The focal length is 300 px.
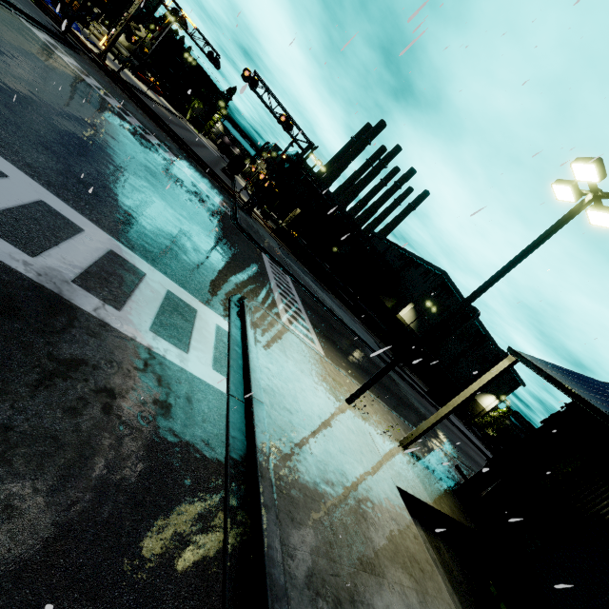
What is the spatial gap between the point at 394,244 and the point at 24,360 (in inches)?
2803

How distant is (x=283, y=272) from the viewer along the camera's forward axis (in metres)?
22.1

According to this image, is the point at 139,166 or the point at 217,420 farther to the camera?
the point at 139,166

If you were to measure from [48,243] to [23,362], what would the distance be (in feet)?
8.78

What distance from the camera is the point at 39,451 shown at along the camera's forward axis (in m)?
2.91

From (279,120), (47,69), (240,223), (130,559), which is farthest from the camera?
(279,120)

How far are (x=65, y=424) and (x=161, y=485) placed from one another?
49.6 inches

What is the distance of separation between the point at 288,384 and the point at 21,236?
5935mm

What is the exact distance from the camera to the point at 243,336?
813 cm

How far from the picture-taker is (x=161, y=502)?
11.3 feet

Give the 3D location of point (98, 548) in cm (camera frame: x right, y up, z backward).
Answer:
(-184, -218, -272)

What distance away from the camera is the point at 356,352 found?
21375 millimetres

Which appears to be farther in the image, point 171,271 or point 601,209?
point 601,209

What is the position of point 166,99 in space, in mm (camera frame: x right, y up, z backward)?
(-35532, 52991, -78688)

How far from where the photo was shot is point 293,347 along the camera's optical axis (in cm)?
1033

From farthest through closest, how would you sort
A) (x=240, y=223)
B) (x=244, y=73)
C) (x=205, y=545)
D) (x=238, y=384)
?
1. (x=244, y=73)
2. (x=240, y=223)
3. (x=238, y=384)
4. (x=205, y=545)

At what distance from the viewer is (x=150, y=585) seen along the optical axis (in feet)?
9.25

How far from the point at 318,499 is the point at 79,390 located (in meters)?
4.09

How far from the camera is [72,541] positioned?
2.62m

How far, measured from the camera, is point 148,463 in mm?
3664

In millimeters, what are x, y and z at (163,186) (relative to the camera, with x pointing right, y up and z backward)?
(-6363, 5334, -13711)

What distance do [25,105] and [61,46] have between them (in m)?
17.4

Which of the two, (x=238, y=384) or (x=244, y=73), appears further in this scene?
(x=244, y=73)
